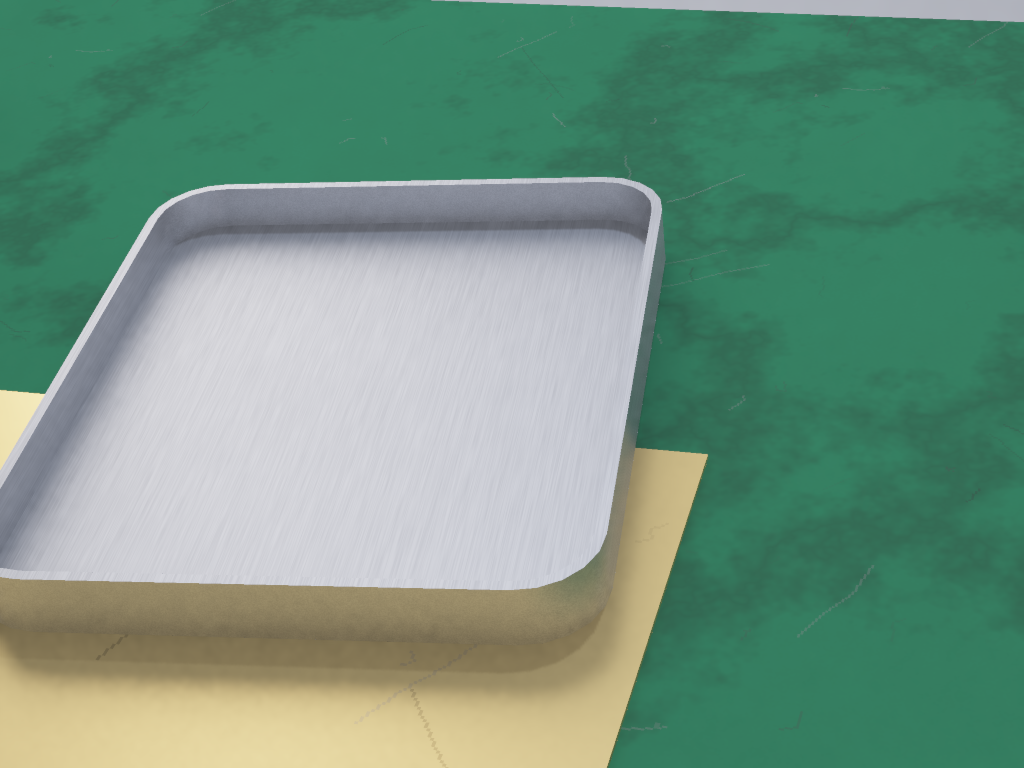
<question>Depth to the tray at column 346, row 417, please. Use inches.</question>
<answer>15.8in from the camera.</answer>
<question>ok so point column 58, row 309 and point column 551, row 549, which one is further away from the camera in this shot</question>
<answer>That would be point column 58, row 309.</answer>
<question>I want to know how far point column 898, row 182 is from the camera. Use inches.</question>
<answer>Point column 898, row 182 sits about 18.3in away.</answer>
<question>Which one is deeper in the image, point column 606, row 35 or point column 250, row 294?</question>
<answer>Probably point column 606, row 35.</answer>
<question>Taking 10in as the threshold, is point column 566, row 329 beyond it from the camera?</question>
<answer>yes</answer>
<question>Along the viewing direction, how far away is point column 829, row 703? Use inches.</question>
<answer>Approximately 12.8in.</answer>
